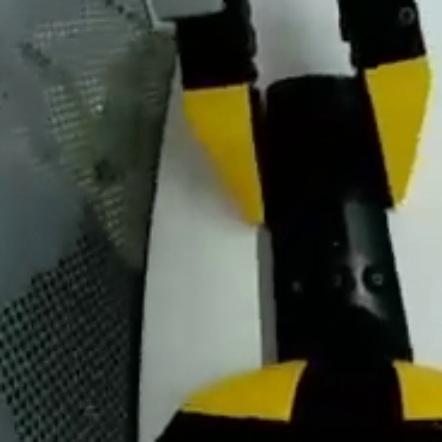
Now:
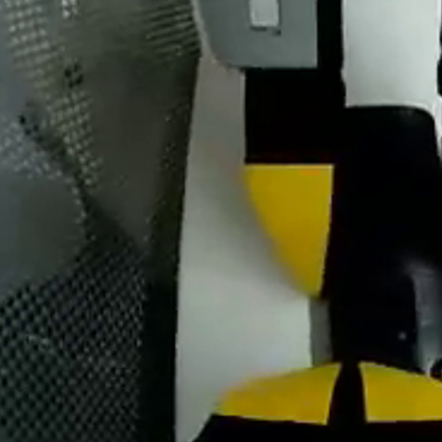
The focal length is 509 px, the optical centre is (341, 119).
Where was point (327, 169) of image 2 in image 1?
[243, 89]
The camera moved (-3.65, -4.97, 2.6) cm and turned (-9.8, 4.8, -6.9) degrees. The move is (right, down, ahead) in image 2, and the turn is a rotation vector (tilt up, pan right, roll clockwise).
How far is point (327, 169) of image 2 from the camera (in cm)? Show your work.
Match in image 1: (243, 89)
Lens distortion: small
Corrected for the turn = (243, 89) rotated by (9.8, -4.8, 6.9) degrees = (205, -16)
Parallax in y = -16 - 169 = -185 px
Pixels from centre = -16 - 119 = -135 px
Depth = (focal length × move down - pixels from centre × move ahead) / parallax = (509 × (-4.97) - (-135) × 2.6) / (-185) = (-2529.73 - (-351)) / (-185) = -2178.73 / (-185) = 11.8 cm
